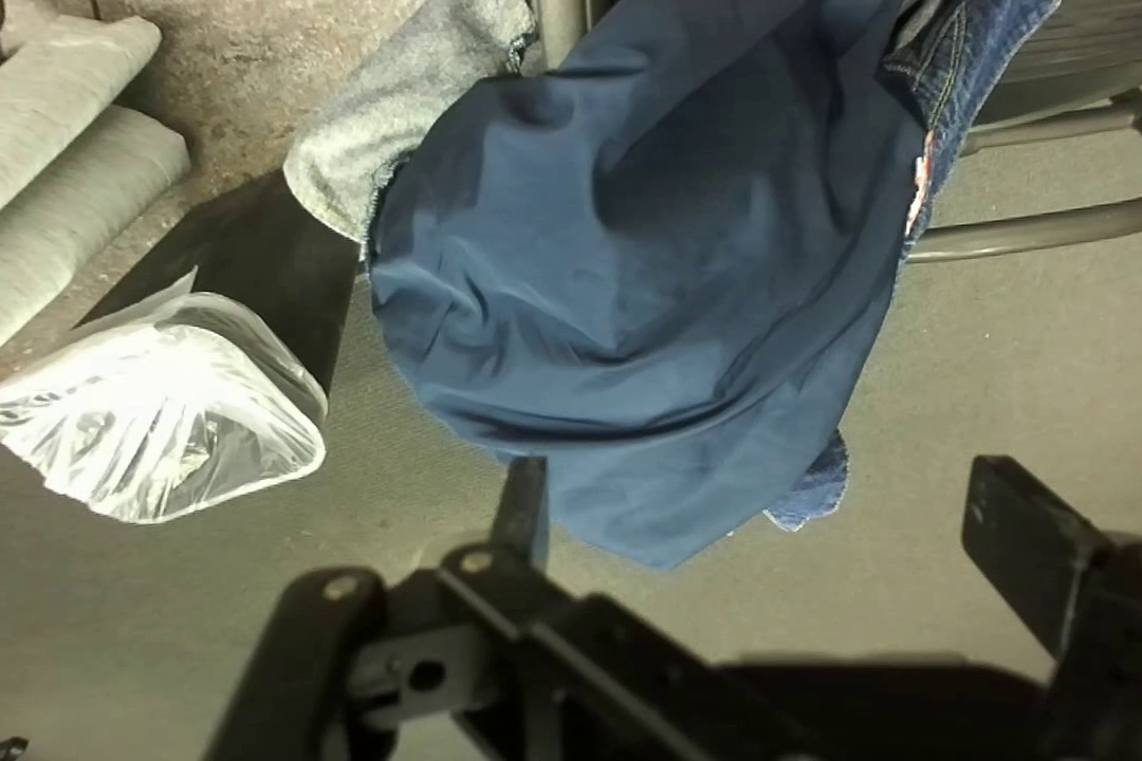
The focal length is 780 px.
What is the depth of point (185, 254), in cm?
109.9
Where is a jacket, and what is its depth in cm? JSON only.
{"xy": [622, 275], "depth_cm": 29.5}
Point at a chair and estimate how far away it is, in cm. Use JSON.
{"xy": [1098, 53], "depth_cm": 70.3}
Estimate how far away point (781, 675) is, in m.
0.095
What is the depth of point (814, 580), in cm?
216.4
